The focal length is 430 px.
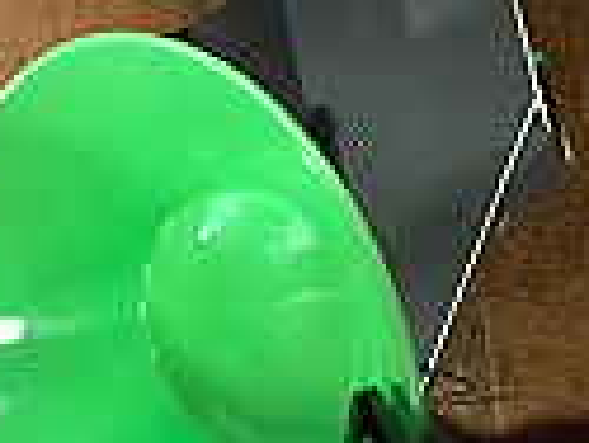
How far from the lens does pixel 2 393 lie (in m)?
0.178

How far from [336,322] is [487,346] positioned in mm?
679

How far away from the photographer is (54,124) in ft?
0.515

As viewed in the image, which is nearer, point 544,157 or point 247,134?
point 247,134

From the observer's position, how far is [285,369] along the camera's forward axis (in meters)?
0.159

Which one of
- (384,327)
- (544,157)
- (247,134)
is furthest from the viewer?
(544,157)

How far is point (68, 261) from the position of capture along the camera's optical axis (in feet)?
0.589

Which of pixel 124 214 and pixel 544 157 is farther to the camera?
pixel 544 157

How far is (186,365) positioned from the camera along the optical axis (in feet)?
0.591

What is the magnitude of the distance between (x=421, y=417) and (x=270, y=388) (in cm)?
7.4

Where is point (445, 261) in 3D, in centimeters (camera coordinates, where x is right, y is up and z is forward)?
(15.6, -4.2, 43.2)

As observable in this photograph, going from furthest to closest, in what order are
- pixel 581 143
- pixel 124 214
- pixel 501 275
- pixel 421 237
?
pixel 501 275 > pixel 581 143 > pixel 421 237 > pixel 124 214

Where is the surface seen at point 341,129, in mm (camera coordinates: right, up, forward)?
(54, 106, 487)

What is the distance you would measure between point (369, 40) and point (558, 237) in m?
0.435

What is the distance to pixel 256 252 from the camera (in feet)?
0.538

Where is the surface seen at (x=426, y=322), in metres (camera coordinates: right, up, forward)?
(0.140, -0.108, 0.446)

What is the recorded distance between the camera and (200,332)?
17.7 cm

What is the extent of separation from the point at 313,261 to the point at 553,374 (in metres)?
0.715

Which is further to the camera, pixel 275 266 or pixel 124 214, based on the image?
pixel 124 214

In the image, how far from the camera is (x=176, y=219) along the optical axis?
7.19 inches

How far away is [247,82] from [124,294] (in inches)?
4.58

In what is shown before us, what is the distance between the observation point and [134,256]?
0.614 ft
